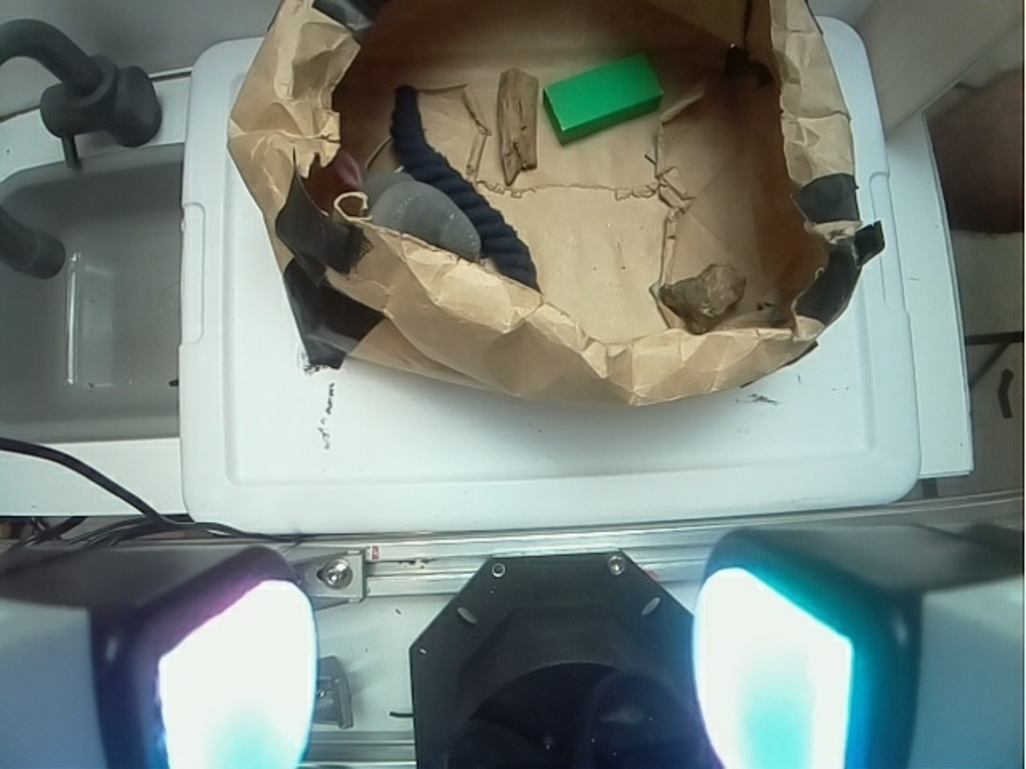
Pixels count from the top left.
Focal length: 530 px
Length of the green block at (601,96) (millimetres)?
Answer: About 66 mm.
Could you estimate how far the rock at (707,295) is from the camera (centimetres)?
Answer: The depth is 26.7 cm.
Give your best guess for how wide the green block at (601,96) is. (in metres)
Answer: Maybe 0.034 m.
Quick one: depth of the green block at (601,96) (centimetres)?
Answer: About 29.4 cm from the camera.
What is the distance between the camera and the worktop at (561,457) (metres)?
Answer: The depth is 0.290 m.
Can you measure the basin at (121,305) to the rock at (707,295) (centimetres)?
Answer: The distance is about 33.5 cm.
